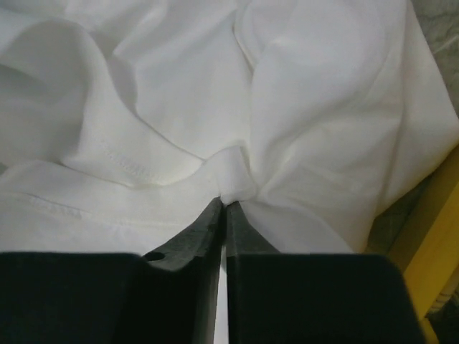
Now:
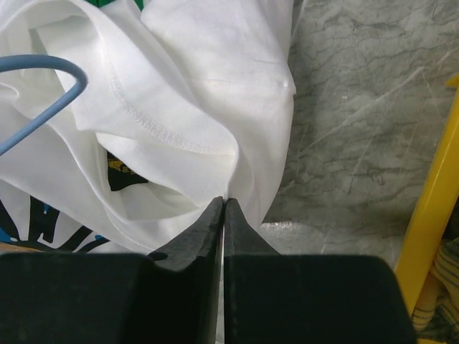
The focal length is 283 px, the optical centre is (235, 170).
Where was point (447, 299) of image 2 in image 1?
out of view
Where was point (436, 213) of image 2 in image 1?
out of view
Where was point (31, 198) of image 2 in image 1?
out of view
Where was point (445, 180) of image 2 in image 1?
out of view
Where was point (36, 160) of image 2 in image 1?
out of view
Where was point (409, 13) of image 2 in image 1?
out of view
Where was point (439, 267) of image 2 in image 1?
out of view
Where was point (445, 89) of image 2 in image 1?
out of view
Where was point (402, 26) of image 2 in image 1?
out of view
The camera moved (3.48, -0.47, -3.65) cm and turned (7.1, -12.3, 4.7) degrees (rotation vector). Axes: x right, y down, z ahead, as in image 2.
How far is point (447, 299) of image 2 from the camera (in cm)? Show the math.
Same point in image 1: out of view, so can't triangulate
Depth by eye ≈ 12.4 cm
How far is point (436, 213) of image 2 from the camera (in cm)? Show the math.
Same point in image 1: out of view, so can't triangulate
Depth by eye ≈ 12.0 cm
